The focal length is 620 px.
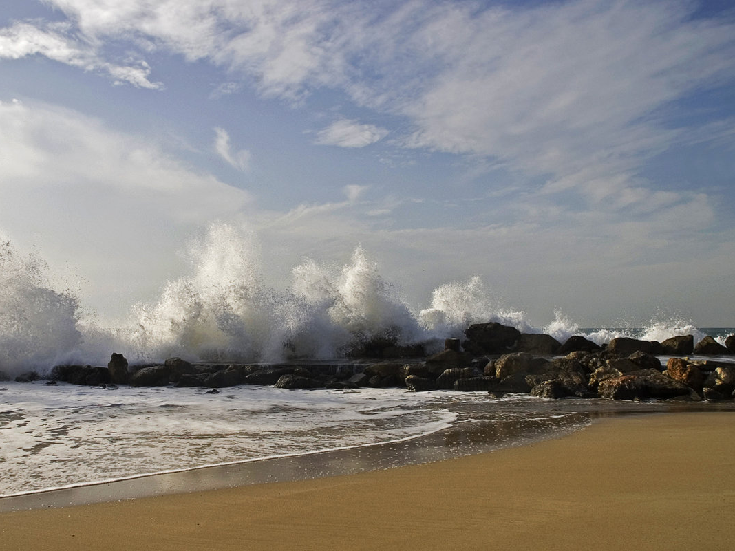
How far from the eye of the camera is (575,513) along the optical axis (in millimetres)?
3416

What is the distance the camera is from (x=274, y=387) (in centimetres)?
1246

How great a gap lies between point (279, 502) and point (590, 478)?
2.12 metres

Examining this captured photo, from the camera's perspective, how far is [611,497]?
3.75m

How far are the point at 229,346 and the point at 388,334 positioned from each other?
5.12 metres

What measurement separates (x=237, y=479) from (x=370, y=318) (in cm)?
1651

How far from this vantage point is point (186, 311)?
19587 mm

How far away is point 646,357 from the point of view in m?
11.8

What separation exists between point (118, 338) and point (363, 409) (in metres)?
11.8

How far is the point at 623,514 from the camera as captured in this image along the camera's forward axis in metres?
3.37

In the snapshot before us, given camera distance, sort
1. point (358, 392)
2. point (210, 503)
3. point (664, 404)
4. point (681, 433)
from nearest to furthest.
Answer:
point (210, 503)
point (681, 433)
point (664, 404)
point (358, 392)

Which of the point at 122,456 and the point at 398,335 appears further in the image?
the point at 398,335

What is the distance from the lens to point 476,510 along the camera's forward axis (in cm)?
353

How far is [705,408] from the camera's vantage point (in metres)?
8.80

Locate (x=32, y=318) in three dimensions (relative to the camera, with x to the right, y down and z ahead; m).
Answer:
(-8.80, 1.13, 16.36)

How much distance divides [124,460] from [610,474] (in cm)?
379

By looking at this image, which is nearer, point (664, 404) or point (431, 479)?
point (431, 479)

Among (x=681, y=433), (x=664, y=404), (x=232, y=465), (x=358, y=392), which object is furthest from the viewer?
(x=358, y=392)

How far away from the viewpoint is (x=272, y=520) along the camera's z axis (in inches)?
136

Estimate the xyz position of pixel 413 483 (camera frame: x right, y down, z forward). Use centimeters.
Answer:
(31, 141, 421)

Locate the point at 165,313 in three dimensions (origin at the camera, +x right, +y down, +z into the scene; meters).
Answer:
(-6.37, 1.20, 19.65)

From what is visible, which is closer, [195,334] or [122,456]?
[122,456]

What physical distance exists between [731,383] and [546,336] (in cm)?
894
